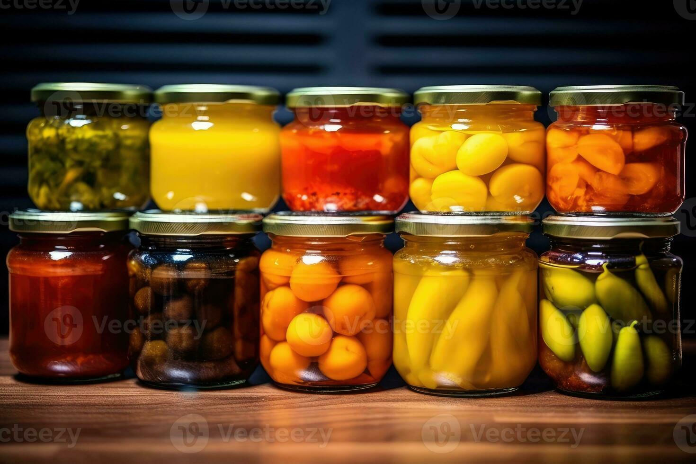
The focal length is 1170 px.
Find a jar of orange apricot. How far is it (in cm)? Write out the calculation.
Location: (326, 300)
Endpoints: (325, 391), (326, 213)
Size in pixels = √((326 - 325)² + (391 - 213)²) = 178 px
True size ≈ 10.6 cm
Depth = focal length · true size / size in pixels = 1170 · 10.6 / 178 = 69.7 cm
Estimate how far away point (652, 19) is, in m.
0.810
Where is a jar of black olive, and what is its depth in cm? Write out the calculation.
Location: (195, 298)
Endpoints: (193, 386), (195, 213)
Size in pixels = √((195 - 193)² + (386 - 213)²) = 173 px
True size ≈ 10.4 cm
Depth = focal length · true size / size in pixels = 1170 · 10.4 / 173 = 70.3 cm
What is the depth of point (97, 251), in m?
0.728
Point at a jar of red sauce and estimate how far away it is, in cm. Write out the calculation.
Location: (68, 295)
Endpoints: (68, 213), (69, 379)
Size in pixels = √((69 - 68)² + (379 - 213)²) = 166 px
True size ≈ 10.3 cm
Depth = focal length · true size / size in pixels = 1170 · 10.3 / 166 = 72.6 cm
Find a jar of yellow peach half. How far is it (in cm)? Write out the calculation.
Location: (464, 303)
Endpoints: (463, 216), (466, 395)
Size in pixels = √((466 - 463)² + (395 - 216)²) = 179 px
True size ≈ 10.6 cm
Depth = focal length · true size / size in pixels = 1170 · 10.6 / 179 = 69.3 cm
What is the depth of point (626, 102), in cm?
68.1
